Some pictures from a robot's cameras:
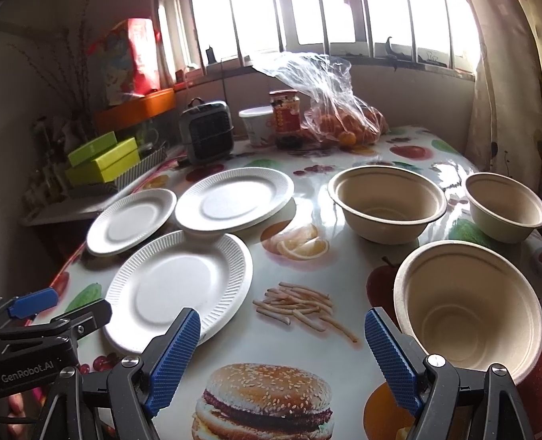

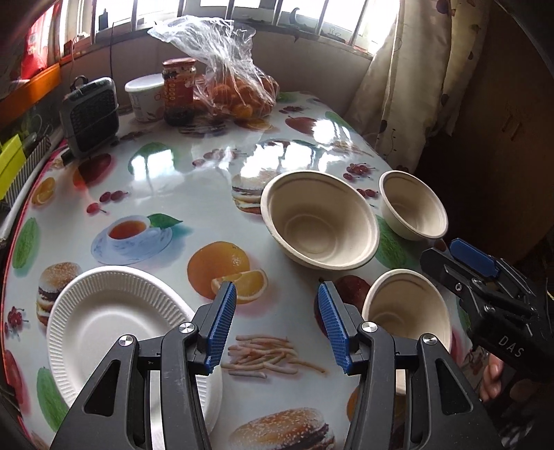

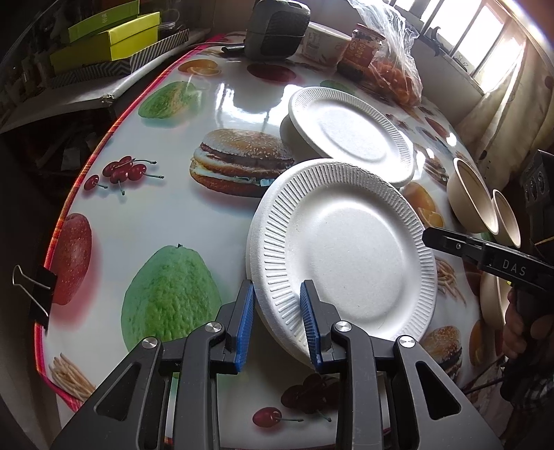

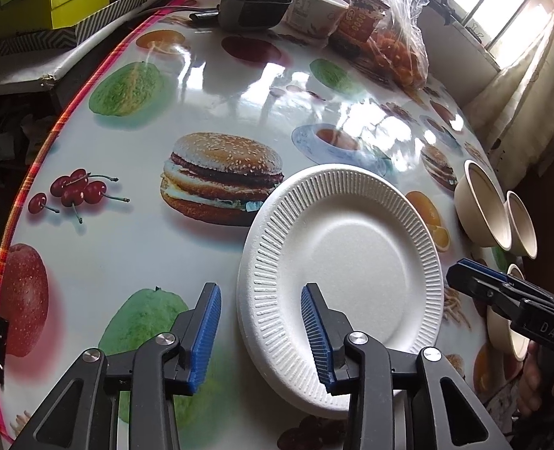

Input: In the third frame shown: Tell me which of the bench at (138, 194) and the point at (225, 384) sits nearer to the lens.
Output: the point at (225, 384)
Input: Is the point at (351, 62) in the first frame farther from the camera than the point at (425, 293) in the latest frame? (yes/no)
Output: yes
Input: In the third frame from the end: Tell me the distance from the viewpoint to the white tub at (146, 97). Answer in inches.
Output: about 11.8 in
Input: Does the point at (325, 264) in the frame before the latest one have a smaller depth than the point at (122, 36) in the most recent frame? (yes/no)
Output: yes
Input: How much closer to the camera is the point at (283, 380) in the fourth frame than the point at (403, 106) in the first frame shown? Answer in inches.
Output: 20.0 in
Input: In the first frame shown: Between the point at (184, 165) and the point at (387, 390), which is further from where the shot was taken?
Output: the point at (184, 165)
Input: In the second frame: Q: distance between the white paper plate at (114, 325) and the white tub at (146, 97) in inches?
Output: about 15.9 in
